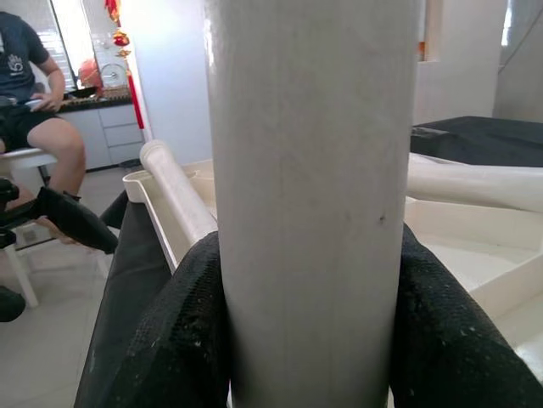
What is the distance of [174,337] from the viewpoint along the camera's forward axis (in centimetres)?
5.6

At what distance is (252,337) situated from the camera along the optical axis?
0.063 m

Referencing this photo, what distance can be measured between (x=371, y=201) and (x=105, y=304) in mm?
252

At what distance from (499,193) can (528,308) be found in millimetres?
118

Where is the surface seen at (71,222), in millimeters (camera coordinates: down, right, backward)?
(18, -163, -276)

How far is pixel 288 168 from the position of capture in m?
0.055

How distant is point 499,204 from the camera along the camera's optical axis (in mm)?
276

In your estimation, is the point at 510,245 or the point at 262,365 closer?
the point at 262,365

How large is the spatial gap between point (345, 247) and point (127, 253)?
303 mm

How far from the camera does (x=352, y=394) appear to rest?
64mm

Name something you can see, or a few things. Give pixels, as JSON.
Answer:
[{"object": "seated person", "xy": [34, 94]}]

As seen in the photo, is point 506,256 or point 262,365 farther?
point 506,256

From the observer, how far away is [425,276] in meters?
0.064

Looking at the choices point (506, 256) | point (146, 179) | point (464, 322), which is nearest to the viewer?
point (464, 322)

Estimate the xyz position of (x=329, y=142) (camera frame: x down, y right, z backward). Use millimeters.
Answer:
(-9, 9, -54)

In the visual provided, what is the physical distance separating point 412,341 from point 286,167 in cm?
3.8

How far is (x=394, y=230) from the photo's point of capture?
6.0cm

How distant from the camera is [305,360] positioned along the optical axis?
6.1 cm
